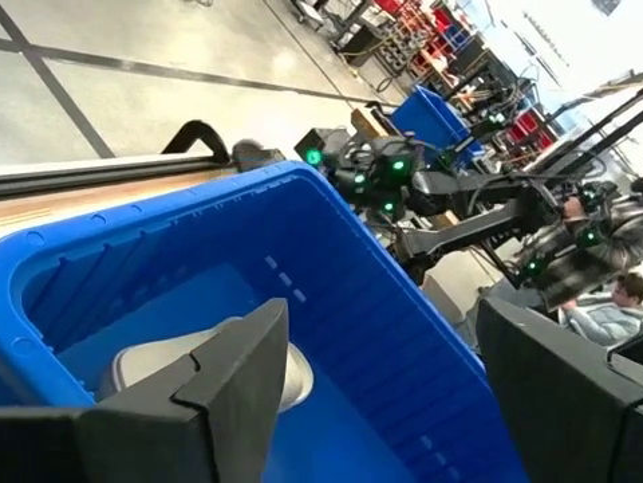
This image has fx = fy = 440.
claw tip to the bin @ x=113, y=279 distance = 31.6 centimetres
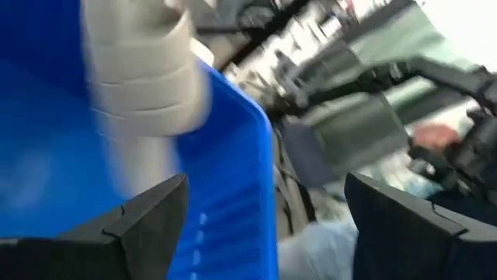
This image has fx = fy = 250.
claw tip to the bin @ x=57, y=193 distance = 36.3 centimetres
